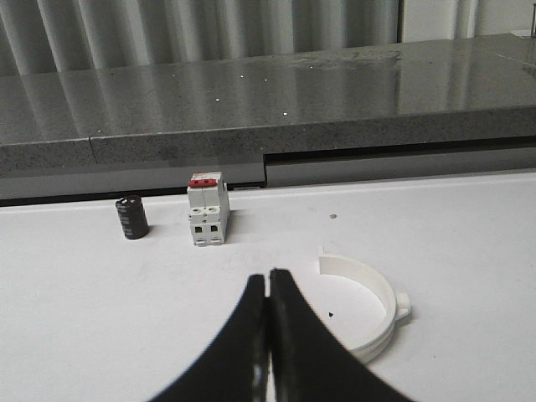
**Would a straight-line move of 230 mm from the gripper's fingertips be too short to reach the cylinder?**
yes

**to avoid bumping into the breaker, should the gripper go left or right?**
right

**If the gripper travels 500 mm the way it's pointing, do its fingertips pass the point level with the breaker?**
yes

